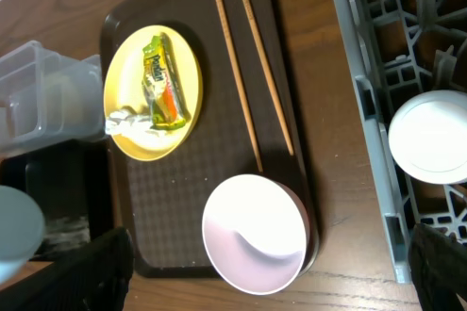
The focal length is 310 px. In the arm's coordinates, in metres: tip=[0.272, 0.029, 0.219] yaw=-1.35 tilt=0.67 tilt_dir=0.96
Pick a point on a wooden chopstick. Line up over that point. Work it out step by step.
Wooden chopstick: at (258, 38)
Going straight down, the gripper lands at: (376, 186)
Error right in the picture ≈ -0.126 m
Error up in the picture ≈ 0.165 m
Picture right, in the arm's axes = (cos(yaw), sin(yaw)) = (cos(-1.35), sin(-1.35)) = (0.219, -0.976)
Picture up, in the arm's axes = (-sin(yaw), cos(yaw)) = (0.976, 0.219)
Move = error right · picture right + error up · picture up = -0.126 · (0.219, -0.976) + 0.165 · (0.976, 0.219) = (0.133, 0.159) m
Goal = tip + move = (0.272, 0.029) + (0.133, 0.159) = (0.405, 0.188) m
Length of the move = √(0.133² + 0.159²) = 0.207 m
Lined up to begin with (within 0.02 m)? 0.207 ≥ 0.02, so no
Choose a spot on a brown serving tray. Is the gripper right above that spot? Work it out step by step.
Brown serving tray: at (166, 187)
Going straight down, the gripper lands at: (376, 186)
Error right in the picture ≈ -0.275 m
Error up in the picture ≈ -0.016 m
Picture right, in the arm's axes = (cos(yaw), sin(yaw)) = (cos(-1.35), sin(-1.35)) = (0.219, -0.976)
Picture up, in the arm's axes = (-sin(yaw), cos(yaw)) = (0.976, 0.219)
Move = error right · picture right + error up · picture up = -0.275 · (0.219, -0.976) + (-0.016) · (0.976, 0.219) = (-0.076, 0.265) m
Goal = tip + move = (0.272, 0.029) + (-0.076, 0.265) = (0.196, 0.294) m
Length of the move = √((-0.076)² + 0.265²) = 0.276 m
Lined up (within 0.02 m)? 0.276 ≥ 0.02, so no
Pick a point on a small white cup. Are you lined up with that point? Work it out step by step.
Small white cup: at (5, 217)
Going straight down, the gripper lands at: (376, 186)
Error right in the picture ≈ -0.379 m
Error up in the picture ≈ -0.043 m
Picture right, in the arm's axes = (cos(yaw), sin(yaw)) = (cos(-1.35), sin(-1.35)) = (0.219, -0.976)
Picture up, in the arm's axes = (-sin(yaw), cos(yaw)) = (0.976, 0.219)
Move = error right · picture right + error up · picture up = -0.379 · (0.219, -0.976) + (-0.043) · (0.976, 0.219) = (-0.125, 0.360) m
Goal = tip + move = (0.272, 0.029) + (-0.125, 0.360) = (0.147, 0.389) m
Length of the move = √((-0.125)² + 0.360²) = 0.381 m
Lined up (within 0.02 m)? 0.381 ≥ 0.02, so no
